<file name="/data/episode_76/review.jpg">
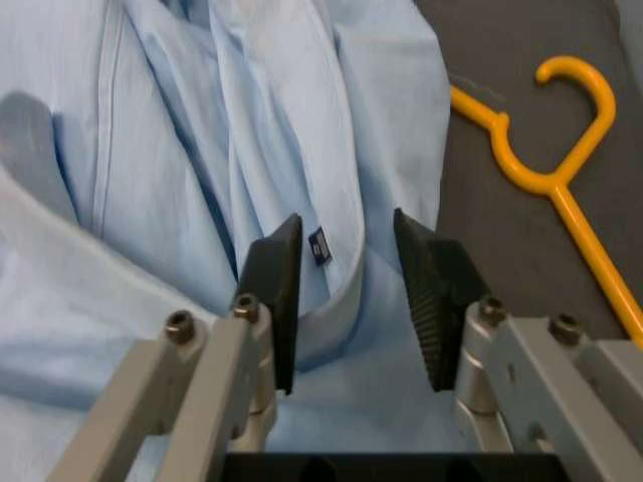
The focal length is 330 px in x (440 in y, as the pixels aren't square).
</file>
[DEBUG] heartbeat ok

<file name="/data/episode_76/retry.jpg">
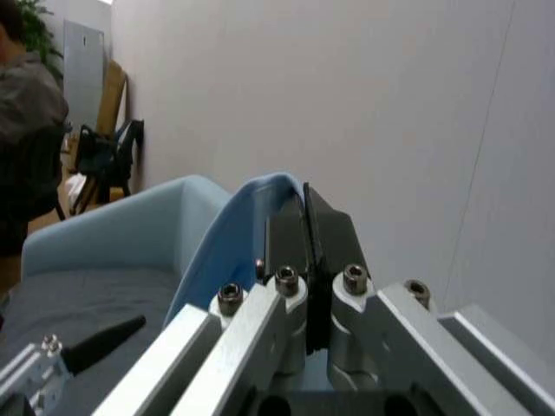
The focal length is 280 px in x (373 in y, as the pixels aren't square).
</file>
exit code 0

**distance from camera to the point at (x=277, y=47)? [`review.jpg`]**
roughly 0.188 meters

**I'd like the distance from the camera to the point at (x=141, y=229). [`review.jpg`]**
roughly 0.173 meters

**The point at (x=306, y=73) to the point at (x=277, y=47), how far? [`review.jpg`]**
roughly 0.025 meters

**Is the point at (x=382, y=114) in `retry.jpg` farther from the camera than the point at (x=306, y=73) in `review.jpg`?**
yes

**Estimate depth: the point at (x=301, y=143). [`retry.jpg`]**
roughly 0.895 meters

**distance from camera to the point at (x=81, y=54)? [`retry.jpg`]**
roughly 4.025 meters

